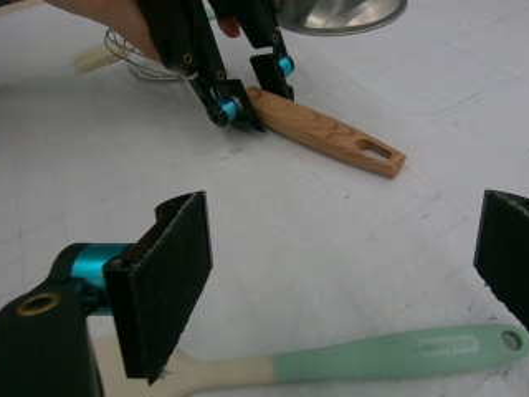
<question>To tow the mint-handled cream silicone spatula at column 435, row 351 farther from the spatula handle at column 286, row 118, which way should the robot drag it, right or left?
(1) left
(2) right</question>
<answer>2</answer>
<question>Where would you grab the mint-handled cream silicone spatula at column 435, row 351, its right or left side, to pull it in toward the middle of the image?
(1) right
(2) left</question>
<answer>2</answer>
